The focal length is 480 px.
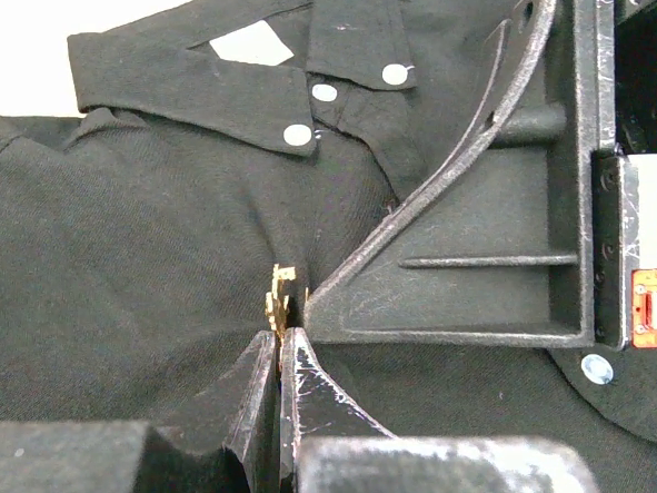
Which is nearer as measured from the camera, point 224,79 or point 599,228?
point 599,228

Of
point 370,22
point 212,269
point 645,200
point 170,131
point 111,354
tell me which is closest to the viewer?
point 645,200

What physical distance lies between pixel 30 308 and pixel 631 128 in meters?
0.185

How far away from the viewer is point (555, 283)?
0.463 ft

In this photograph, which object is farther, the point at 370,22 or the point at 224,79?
the point at 370,22

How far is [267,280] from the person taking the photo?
0.572ft

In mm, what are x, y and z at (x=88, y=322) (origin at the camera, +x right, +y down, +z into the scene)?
(-78, 25, 151)

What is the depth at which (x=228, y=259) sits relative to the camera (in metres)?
0.175

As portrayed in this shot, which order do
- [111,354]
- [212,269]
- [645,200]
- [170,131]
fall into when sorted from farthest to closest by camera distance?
[170,131], [212,269], [111,354], [645,200]

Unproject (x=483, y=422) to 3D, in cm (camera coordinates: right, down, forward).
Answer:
(5.4, 6.2, 16.8)

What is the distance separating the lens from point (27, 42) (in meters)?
0.215

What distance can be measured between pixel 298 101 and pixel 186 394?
0.440ft

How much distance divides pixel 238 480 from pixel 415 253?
0.096 m

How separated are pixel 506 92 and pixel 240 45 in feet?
0.479

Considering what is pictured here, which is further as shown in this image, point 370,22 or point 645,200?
point 370,22

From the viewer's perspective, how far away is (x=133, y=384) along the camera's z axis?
0.146 m

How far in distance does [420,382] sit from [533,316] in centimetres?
4.7

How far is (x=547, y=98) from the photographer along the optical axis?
0.139 m

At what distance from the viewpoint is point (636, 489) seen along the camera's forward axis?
0.161 m

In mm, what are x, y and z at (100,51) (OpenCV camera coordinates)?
(-104, -89, 214)

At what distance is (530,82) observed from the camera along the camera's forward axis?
139mm

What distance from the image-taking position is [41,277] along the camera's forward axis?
0.502ft

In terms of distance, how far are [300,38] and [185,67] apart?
6.1 cm
